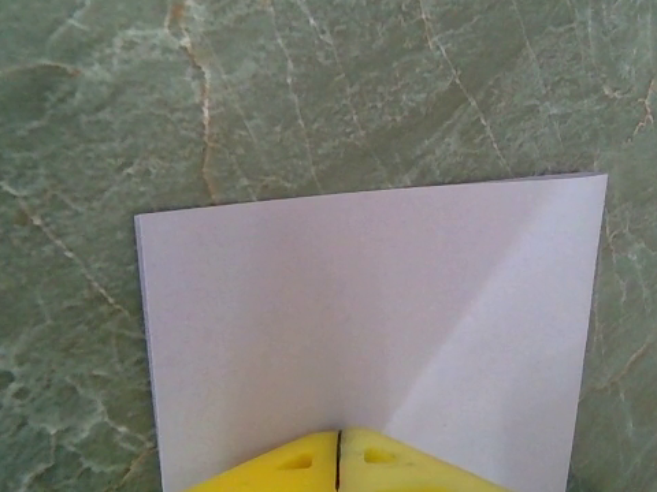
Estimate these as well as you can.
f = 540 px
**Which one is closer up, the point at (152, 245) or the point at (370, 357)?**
It looks like the point at (152, 245) is nearer.

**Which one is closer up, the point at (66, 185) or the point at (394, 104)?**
It looks like the point at (66, 185) is nearer.

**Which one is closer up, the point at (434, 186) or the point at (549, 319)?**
It looks like the point at (434, 186) is nearer.

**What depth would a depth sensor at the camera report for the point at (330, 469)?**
Roughly 7.4 centimetres.

